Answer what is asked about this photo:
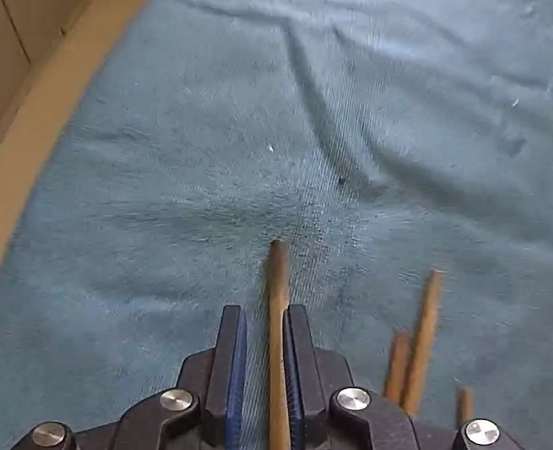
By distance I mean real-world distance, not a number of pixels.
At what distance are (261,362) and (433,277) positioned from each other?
8.6cm

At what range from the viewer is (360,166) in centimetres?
19.6

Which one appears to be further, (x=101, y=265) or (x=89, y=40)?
(x=89, y=40)

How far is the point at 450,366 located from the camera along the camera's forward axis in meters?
0.169

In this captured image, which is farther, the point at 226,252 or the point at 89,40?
the point at 89,40

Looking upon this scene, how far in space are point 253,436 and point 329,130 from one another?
0.143m

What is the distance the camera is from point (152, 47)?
0.665 ft

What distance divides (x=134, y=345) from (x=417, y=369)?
0.117 m

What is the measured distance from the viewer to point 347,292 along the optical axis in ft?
0.570

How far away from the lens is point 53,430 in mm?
65

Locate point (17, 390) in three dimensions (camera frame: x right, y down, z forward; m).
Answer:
(-0.103, 0.068, 0.134)

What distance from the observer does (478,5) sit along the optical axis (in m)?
0.269

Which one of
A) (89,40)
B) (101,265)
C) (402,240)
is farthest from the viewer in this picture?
(89,40)

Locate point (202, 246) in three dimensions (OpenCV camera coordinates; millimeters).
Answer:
(-31, 9, 170)

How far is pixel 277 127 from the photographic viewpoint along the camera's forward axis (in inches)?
7.74

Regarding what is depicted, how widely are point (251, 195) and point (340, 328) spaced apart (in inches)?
2.72

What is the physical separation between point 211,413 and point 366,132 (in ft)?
0.538

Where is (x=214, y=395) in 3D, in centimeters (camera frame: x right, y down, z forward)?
(-1.3, 3.6, 8.1)

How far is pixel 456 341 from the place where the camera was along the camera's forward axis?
17.3 cm

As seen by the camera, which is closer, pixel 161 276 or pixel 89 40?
pixel 161 276

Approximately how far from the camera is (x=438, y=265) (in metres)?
0.185

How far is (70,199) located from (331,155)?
122mm

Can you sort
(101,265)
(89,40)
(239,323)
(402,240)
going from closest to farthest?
(239,323)
(101,265)
(402,240)
(89,40)
